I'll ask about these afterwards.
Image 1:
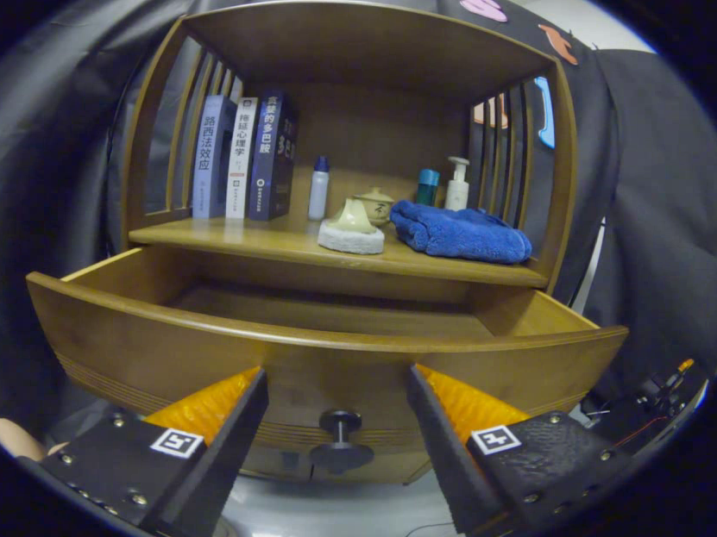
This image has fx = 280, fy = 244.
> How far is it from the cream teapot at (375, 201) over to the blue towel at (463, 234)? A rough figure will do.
Just about 21 centimetres.
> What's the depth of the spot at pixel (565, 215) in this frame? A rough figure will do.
Roughly 27 centimetres from the viewpoint.
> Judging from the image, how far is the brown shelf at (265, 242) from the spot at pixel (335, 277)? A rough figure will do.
About 19 centimetres.
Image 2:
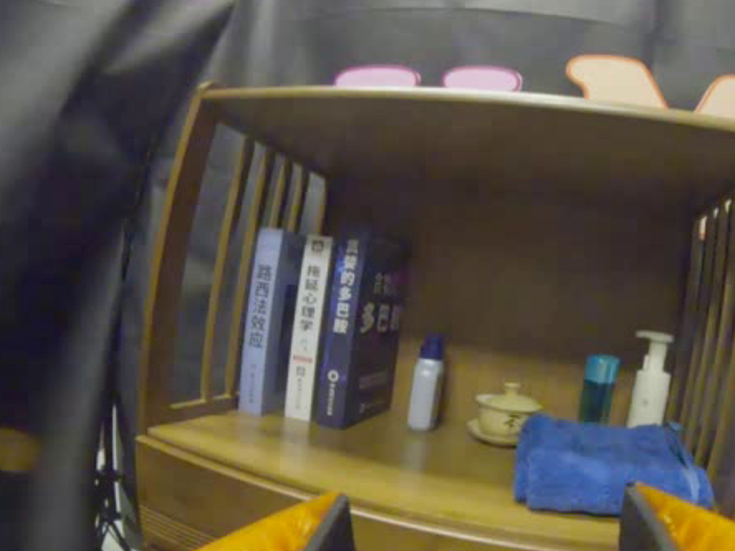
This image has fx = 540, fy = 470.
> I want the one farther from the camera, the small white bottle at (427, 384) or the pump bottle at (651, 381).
The small white bottle, by depth.
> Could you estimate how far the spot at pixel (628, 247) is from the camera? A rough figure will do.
Around 67 centimetres.
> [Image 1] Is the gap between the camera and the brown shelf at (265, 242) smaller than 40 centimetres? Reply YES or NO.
YES
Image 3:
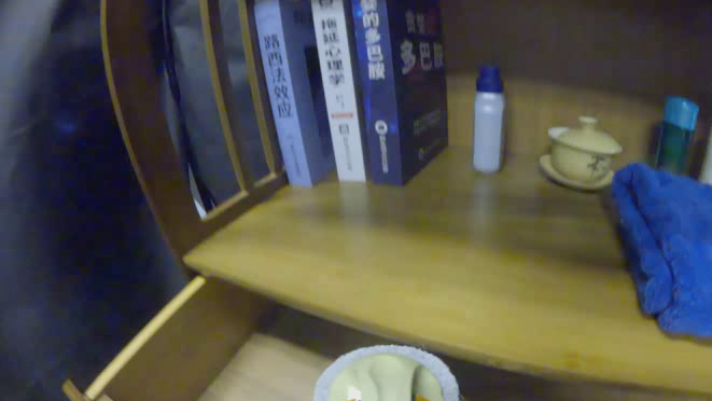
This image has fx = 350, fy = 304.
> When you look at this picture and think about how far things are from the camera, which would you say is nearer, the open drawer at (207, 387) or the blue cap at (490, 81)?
The open drawer is in front.
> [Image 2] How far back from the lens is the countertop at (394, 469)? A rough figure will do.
The depth is 50 centimetres.
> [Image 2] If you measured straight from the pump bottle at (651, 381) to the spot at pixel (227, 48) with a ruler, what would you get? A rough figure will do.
Estimated: 96 centimetres.
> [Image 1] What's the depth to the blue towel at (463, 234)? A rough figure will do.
That's 32 centimetres.
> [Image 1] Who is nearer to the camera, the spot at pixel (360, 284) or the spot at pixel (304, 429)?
The spot at pixel (304, 429) is nearer the lens.
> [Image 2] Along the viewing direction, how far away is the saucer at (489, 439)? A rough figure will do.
60 centimetres or so.
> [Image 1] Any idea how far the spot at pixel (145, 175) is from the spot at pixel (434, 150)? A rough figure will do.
Around 57 centimetres.
